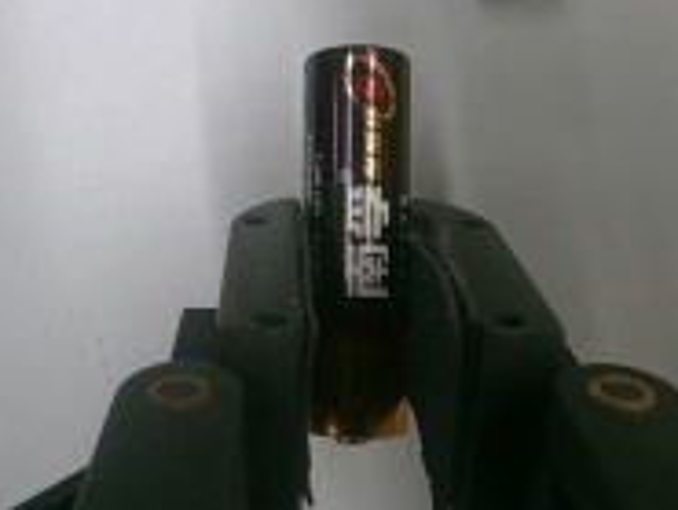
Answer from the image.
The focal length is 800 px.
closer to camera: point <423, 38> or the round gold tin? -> round gold tin not found
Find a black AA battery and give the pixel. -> <357, 177>
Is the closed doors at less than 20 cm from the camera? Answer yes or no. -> no closed doors visible
